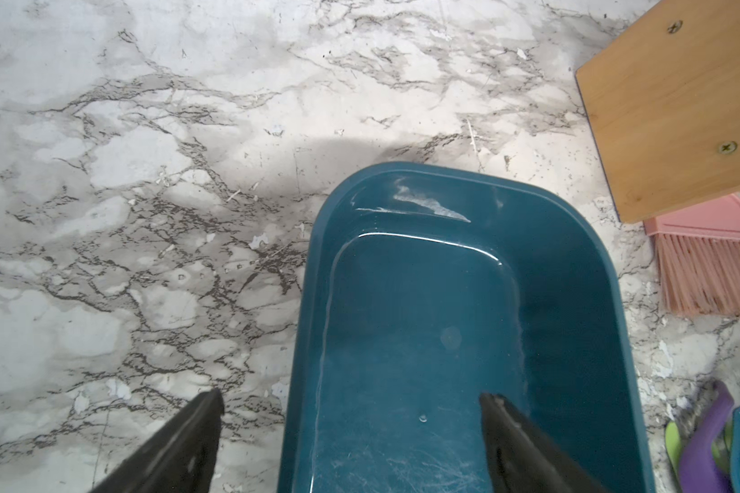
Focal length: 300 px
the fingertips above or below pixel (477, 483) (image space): Above.
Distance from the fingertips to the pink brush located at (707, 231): 35.7 cm.
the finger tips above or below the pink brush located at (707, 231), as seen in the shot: Below.
